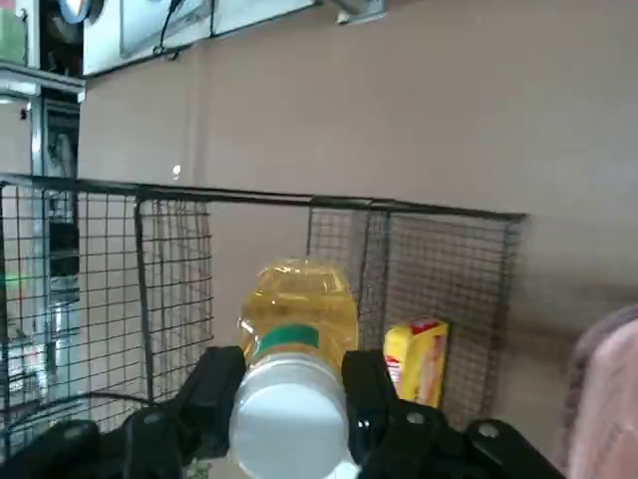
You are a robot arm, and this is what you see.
Q: Report the depth value at the bottle at column 296, row 344. Measure in cm. Return JSON.
A: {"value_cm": 13.0}
Q: Please tell me the depth of the yellow box at column 417, row 360 as seen from the camera. Measure in cm. Return JSON.
A: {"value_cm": 45.7}
Q: Assess if pixel column 256, row 254 is at a larger distance from the camera than pixel column 182, row 63. Return JSON.
A: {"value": false}
Q: What is the depth value of pixel column 433, row 430? Measure in cm. Return JSON.
A: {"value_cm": 9.4}
